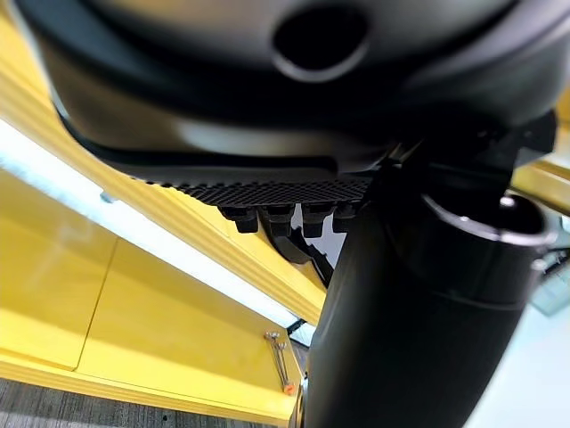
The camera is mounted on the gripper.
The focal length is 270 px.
Which one is more distant from the lens: pixel (x=56, y=382) or pixel (x=180, y=174)?
Answer: pixel (x=56, y=382)
From the viewpoint of this shot, is pixel (x=363, y=151) under 4 centimeters away? Answer yes or no.
Answer: No
From where this photo was taken, how far away is pixel (x=367, y=239)? Answer in centimeters.
Answer: 6.8
From this vantage point, how far off is pixel (x=338, y=186)? Answer in centimeters.
Answer: 8.0
Between pixel (x=180, y=174) and pixel (x=363, y=151), what's the distance? Answer in centimeters.
Answer: 4.5
How long would a straight line from pixel (x=56, y=382) to pixel (x=367, y=239) be? Answer in centimeters.
Answer: 70.6
What depth would a depth sensor at the camera report for pixel (x=354, y=221)? Answer in centimeters.
Answer: 7.6
